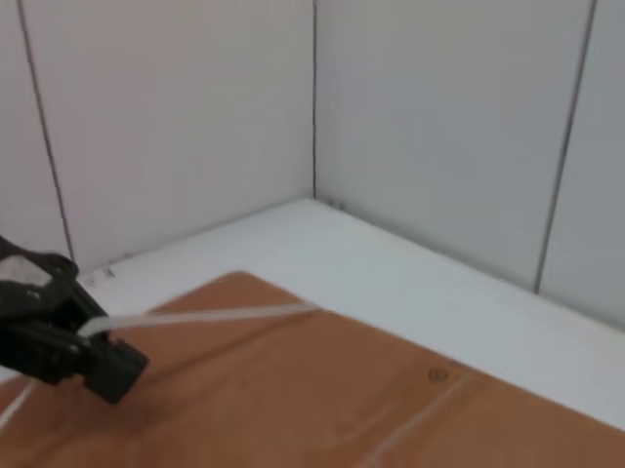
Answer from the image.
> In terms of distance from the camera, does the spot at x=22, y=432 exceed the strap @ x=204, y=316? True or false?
False.
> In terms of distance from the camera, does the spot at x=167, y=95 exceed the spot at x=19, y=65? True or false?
True.
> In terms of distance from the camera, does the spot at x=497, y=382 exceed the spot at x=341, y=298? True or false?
False.
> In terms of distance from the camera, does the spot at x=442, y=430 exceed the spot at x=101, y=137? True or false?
False.
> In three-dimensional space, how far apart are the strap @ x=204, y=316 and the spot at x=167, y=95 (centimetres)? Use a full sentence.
The Euclidean distance from the strap @ x=204, y=316 to the spot at x=167, y=95 measures 28.4cm.
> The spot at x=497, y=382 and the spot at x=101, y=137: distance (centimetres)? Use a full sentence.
Taking depth into account, the spot at x=497, y=382 and the spot at x=101, y=137 are 52.2cm apart.
